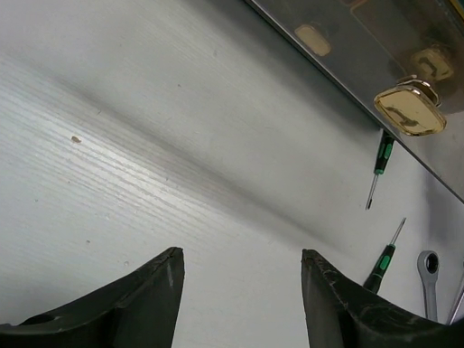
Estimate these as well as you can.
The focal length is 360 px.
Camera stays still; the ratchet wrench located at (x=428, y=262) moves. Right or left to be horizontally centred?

left

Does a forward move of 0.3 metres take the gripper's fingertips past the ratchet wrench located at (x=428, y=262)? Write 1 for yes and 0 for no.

1

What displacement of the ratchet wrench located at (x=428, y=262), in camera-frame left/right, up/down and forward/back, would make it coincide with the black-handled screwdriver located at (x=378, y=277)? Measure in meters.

left 0.09 metres, then down 0.01 metres, then back 0.06 metres

